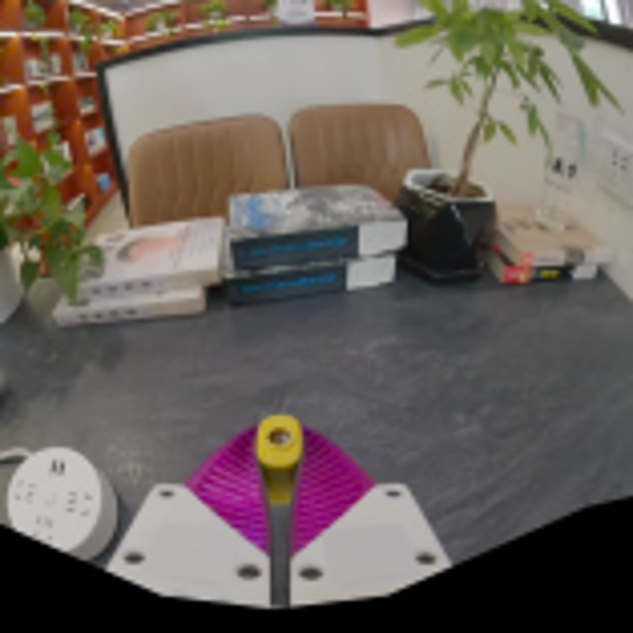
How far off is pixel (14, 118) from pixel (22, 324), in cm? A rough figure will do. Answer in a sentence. I get 228 centimeters.
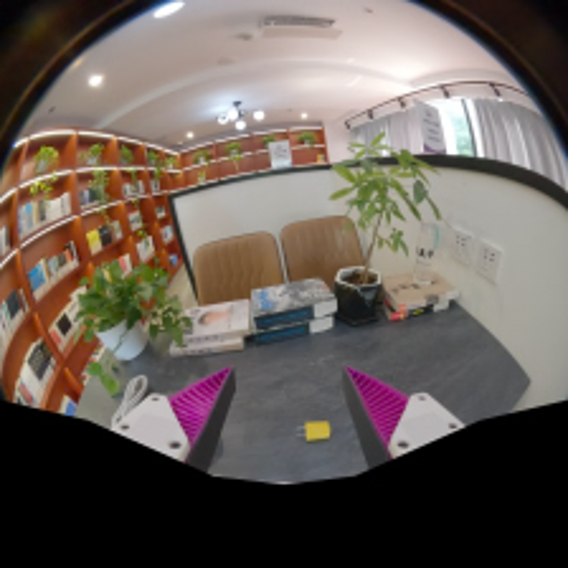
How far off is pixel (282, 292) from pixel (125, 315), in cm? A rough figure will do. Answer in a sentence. I get 44 centimeters.
